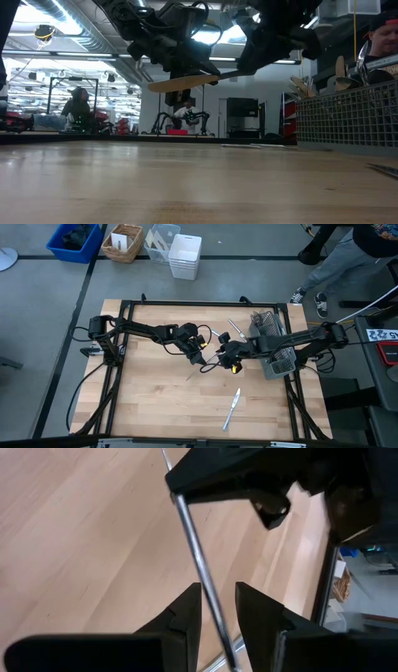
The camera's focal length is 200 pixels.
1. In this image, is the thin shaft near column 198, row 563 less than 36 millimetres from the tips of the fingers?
yes
